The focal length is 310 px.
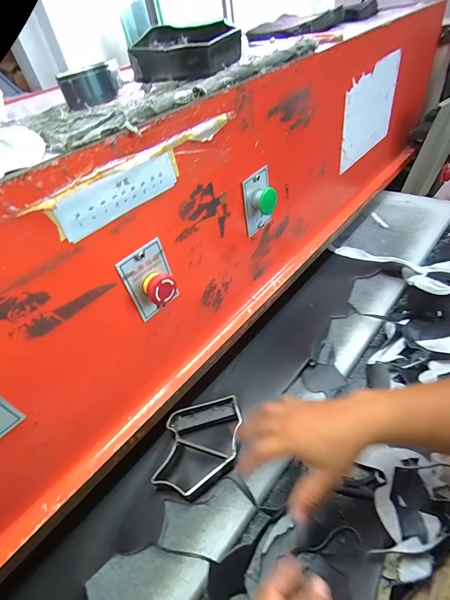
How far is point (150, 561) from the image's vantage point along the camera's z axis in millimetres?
368

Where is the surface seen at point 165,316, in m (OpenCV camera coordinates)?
(-0.080, 0.022, 0.412)

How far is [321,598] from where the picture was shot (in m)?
0.271

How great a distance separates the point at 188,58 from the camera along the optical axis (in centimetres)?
32.7

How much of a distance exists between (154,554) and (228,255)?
0.396 metres

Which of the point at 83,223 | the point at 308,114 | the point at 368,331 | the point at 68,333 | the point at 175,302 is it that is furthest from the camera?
the point at 368,331

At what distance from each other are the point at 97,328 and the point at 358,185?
1020 millimetres

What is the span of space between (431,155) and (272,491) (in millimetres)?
1146

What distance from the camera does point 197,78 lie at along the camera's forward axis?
345 mm

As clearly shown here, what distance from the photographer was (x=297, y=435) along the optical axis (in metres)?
0.332

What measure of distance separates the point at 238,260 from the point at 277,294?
12.9 centimetres

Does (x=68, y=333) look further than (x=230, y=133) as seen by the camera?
No

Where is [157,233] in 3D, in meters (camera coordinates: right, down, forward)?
(-0.077, -0.075, 0.351)

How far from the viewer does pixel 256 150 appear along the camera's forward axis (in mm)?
427

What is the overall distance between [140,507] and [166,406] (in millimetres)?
130

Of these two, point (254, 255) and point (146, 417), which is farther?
point (254, 255)

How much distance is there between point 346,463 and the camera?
316mm

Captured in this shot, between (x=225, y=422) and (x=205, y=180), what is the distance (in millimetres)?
342

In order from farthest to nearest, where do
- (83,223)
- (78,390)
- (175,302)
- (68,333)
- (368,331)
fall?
(368,331)
(175,302)
(78,390)
(68,333)
(83,223)

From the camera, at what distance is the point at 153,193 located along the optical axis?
0.326 m

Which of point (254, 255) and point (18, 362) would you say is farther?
point (254, 255)

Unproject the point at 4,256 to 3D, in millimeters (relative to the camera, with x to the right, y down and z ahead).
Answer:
(-176, -35, 247)

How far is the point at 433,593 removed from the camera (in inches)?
12.55
